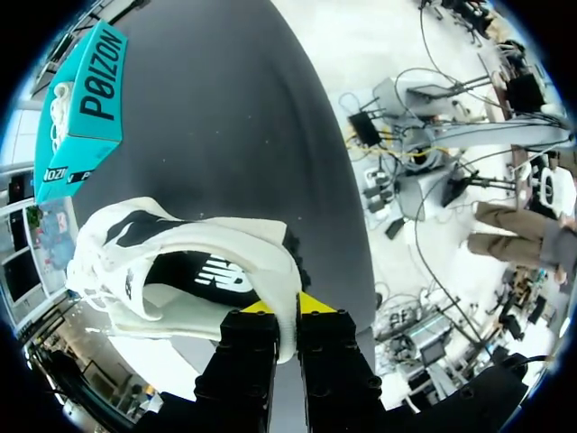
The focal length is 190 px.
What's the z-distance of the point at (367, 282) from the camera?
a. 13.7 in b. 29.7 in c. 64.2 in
a.
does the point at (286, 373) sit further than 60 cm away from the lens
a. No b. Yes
a.
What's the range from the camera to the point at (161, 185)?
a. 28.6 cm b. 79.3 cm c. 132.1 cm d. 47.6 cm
a.
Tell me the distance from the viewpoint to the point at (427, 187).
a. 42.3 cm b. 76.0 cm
b.
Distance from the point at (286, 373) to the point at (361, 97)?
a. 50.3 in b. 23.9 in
a.
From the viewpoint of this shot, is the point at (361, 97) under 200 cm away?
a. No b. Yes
b.
